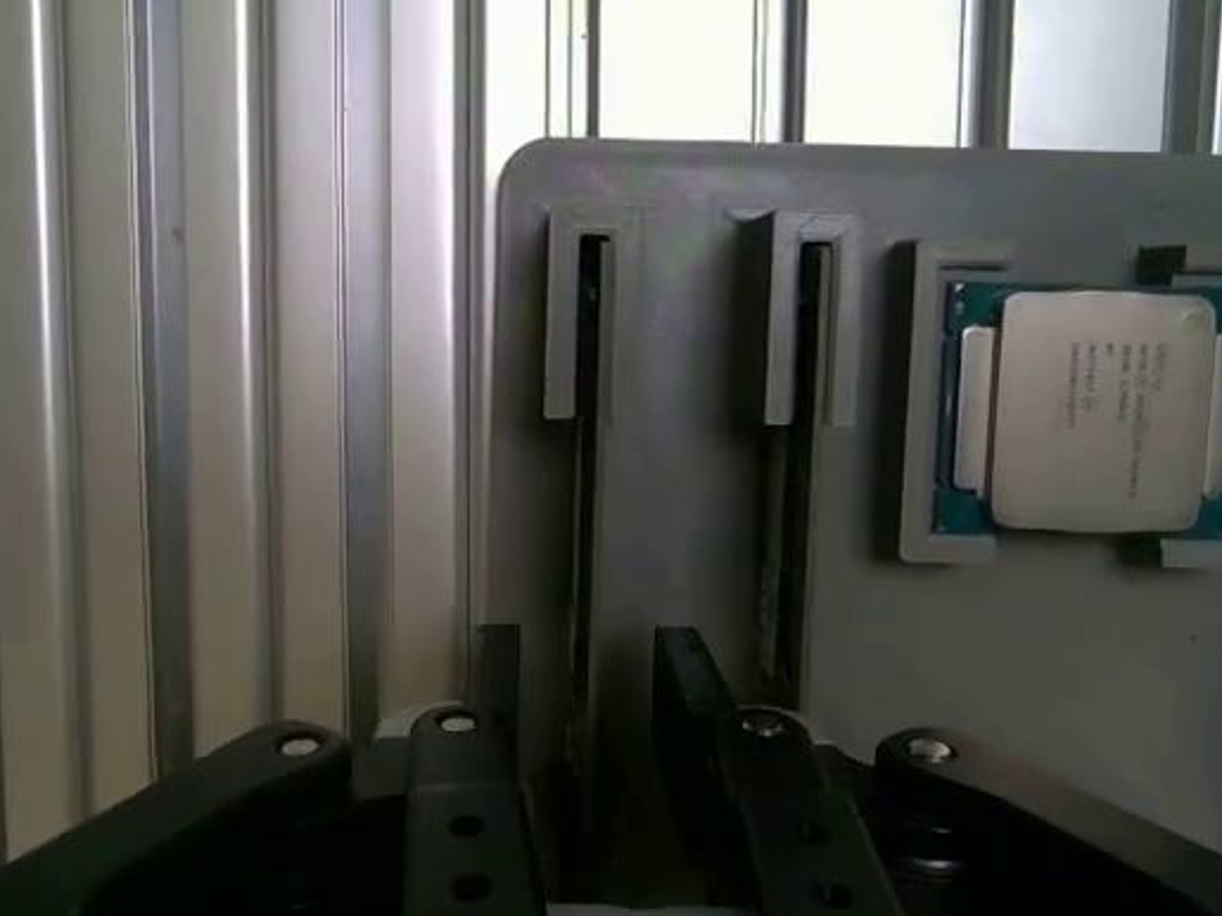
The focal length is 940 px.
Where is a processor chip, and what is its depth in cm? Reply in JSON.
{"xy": [1102, 371], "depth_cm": 16.1}
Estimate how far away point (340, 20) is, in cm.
18.2
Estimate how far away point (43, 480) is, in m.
0.187
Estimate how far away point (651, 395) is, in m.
0.175
